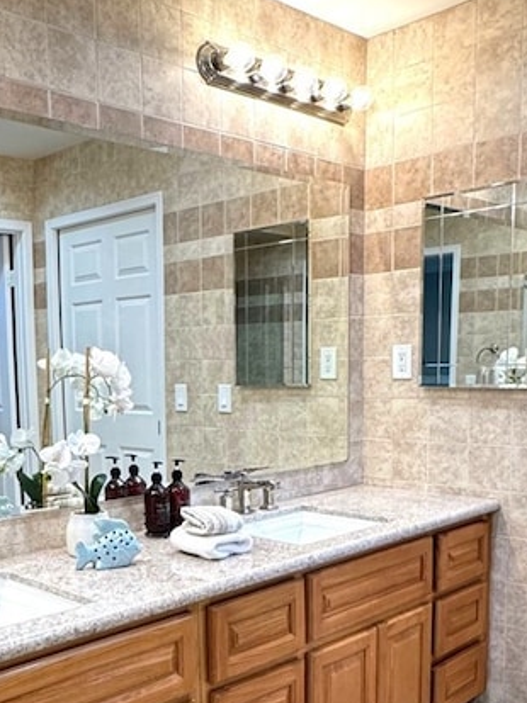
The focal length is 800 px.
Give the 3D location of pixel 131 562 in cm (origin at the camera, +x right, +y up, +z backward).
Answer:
(-34, -55, -202)

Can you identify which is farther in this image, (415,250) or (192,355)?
(415,250)

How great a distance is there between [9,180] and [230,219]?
83 cm

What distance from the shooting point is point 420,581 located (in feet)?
8.40

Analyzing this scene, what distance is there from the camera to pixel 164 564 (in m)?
2.03

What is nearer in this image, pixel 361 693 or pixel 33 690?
pixel 33 690

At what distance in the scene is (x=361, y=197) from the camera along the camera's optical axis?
3.27m

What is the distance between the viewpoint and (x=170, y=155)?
2545 millimetres

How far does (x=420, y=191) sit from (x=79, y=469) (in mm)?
1682

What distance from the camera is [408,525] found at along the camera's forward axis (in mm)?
2487

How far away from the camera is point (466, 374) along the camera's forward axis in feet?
9.72

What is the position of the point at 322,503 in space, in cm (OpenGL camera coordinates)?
(21, -55, -286)

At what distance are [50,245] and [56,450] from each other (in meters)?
0.56

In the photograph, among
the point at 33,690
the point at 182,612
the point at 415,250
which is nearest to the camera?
the point at 33,690

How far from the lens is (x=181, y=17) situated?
256cm

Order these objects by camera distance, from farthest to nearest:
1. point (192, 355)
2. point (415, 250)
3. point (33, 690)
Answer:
point (415, 250) > point (192, 355) > point (33, 690)

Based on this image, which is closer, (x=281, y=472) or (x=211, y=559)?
(x=211, y=559)

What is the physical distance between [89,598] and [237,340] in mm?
1243

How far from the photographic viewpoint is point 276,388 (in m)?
2.89

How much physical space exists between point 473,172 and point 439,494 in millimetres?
1144

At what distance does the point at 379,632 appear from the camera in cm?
238

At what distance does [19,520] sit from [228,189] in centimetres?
130

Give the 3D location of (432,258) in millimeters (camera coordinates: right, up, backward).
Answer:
(603, 318, -3079)
